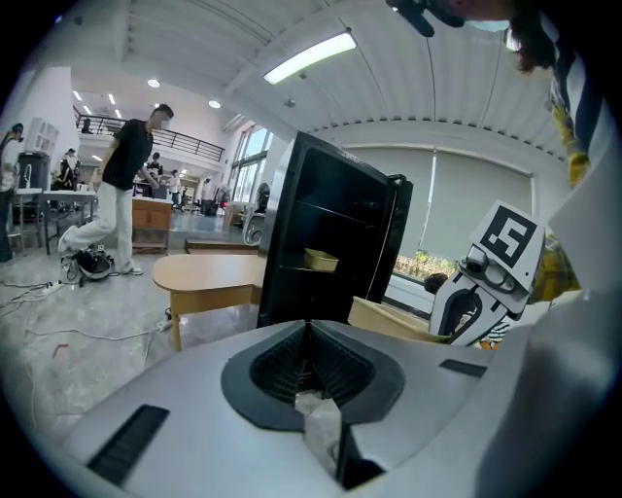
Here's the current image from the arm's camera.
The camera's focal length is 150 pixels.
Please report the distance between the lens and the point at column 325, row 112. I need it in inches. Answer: 78.4 inches or so.
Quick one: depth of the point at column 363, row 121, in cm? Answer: 196.4 centimetres.
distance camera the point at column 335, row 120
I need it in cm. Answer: Close to 214.0 centimetres.
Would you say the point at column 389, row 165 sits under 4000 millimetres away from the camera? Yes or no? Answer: yes
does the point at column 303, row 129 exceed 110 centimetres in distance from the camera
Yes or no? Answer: yes
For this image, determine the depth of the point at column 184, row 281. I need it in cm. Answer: It's roughly 54.5 centimetres from the lens.
